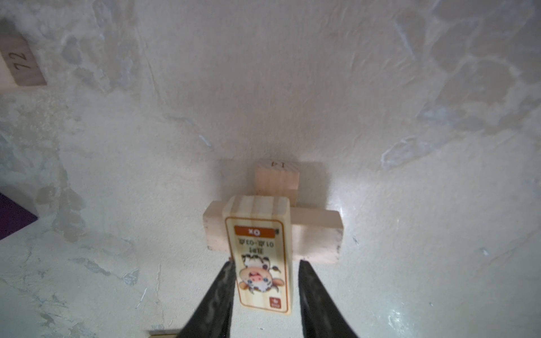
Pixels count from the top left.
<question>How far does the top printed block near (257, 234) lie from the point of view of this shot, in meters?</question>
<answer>0.084 m</answer>
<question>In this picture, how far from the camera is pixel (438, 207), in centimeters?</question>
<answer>11.5 cm</answer>
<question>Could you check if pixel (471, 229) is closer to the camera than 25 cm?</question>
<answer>yes</answer>
